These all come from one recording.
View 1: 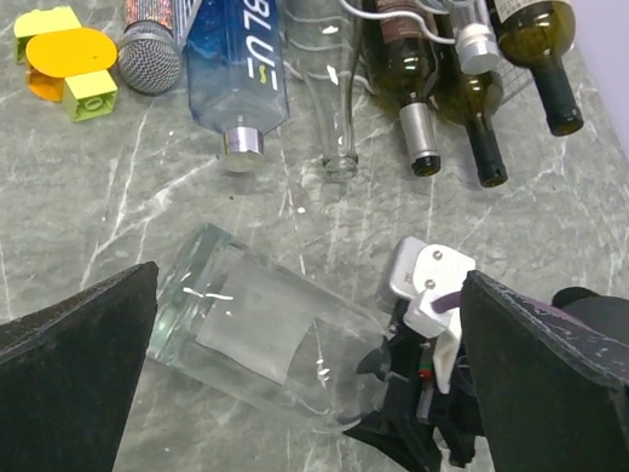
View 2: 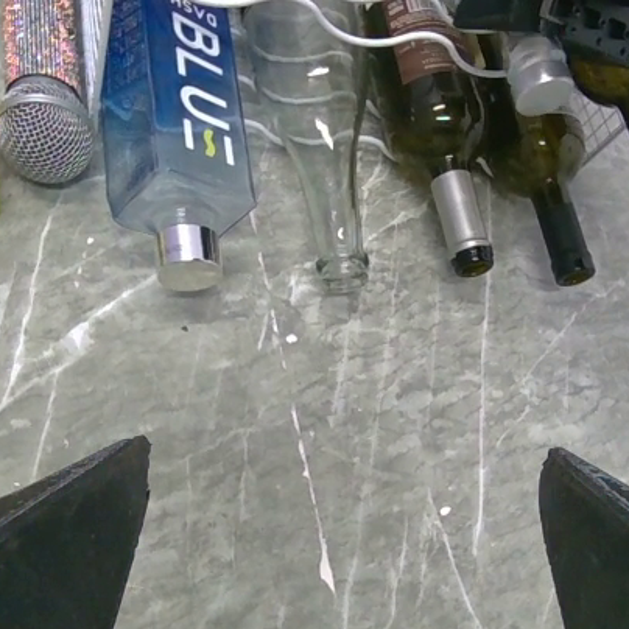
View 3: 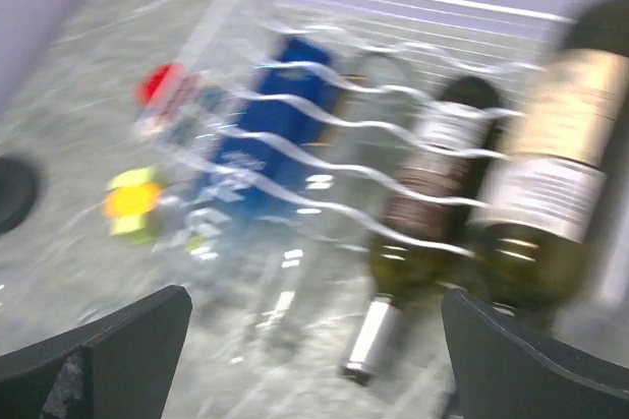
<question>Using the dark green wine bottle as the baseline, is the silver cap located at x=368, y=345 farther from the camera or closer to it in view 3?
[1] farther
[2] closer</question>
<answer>[1]</answer>
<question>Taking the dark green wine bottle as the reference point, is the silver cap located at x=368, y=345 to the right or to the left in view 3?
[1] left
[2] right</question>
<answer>[1]</answer>
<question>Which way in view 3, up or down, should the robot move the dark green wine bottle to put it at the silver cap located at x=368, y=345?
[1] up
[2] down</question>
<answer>[2]</answer>
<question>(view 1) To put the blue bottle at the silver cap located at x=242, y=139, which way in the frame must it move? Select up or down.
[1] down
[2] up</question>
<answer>[1]</answer>
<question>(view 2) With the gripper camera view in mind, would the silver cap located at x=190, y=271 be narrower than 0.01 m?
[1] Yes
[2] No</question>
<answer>[2]</answer>
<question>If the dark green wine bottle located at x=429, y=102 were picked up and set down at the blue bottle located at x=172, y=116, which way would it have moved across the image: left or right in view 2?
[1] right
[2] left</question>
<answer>[2]</answer>
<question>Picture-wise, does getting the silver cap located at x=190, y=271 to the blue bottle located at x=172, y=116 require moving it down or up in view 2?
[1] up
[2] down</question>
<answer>[1]</answer>
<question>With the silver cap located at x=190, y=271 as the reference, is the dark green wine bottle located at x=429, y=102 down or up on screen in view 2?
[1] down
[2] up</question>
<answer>[2]</answer>
